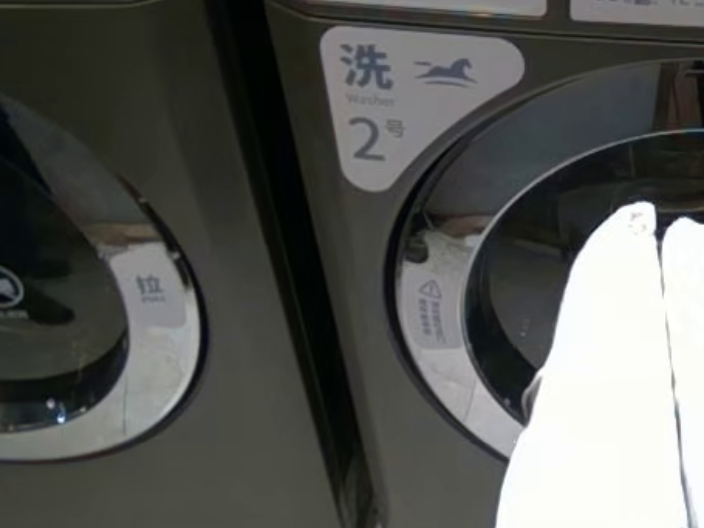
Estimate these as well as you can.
depth reading for the spot at (251, 115) (inches) = 34.7
the spot at (50, 112) range from camera (inches) = 33.9
the spot at (426, 474) camera depth (inches) = 43.7
the spot at (639, 132) depth estimate (inches) = 29.4
range to the spot at (280, 358) (inches) = 41.8
distance from camera to the spot at (624, 50) (inches) = 27.2
the spot at (615, 164) distance from viewpoint (inches) = 30.7
